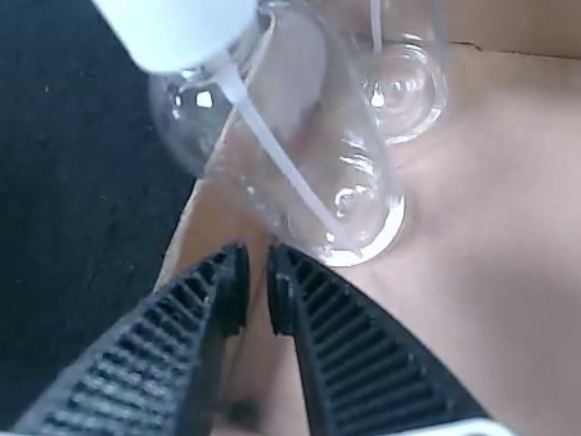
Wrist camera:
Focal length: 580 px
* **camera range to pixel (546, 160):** 171 millimeters
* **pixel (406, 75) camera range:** 190 millimeters
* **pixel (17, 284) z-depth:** 230 millimeters
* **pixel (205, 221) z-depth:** 152 millimeters
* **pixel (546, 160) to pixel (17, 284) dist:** 196 millimeters
